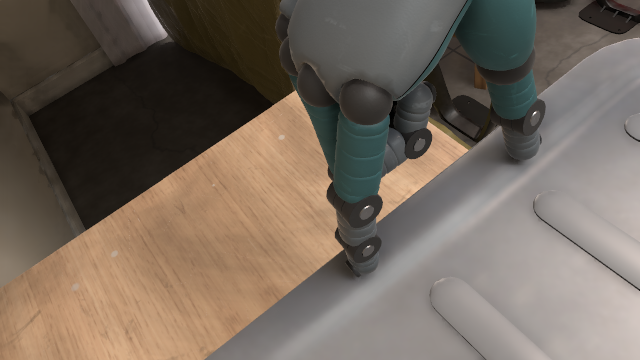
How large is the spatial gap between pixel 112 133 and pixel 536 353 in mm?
2122

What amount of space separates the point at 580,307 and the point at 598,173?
69mm

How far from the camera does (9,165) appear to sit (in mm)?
1529

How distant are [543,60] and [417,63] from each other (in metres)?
1.872

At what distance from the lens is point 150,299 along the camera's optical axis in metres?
0.549

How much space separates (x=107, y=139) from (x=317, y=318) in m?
2.051

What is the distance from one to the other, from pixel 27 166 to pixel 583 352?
1.859 metres

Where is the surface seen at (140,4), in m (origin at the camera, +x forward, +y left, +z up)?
(2.273, 0.773, 0.756)

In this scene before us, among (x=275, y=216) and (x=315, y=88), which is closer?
(x=315, y=88)

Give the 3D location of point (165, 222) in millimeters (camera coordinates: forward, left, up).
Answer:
(607, 178, -49)

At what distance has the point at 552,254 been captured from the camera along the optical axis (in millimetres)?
227

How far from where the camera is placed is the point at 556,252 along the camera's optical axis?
0.744 feet

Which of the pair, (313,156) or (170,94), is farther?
(170,94)

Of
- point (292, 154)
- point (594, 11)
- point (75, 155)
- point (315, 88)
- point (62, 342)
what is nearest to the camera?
point (315, 88)

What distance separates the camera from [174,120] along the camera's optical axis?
2.068 m

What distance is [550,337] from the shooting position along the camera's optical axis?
0.677 ft

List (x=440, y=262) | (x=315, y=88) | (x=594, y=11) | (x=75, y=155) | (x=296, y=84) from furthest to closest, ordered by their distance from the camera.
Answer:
(x=75, y=155) → (x=594, y=11) → (x=440, y=262) → (x=296, y=84) → (x=315, y=88)

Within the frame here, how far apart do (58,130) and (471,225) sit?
7.460 ft

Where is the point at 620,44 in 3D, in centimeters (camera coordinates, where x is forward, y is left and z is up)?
(28.5, -16.2, 7.3)

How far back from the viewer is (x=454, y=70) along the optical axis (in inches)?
74.82

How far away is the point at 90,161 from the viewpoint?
6.661ft

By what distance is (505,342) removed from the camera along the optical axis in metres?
0.206
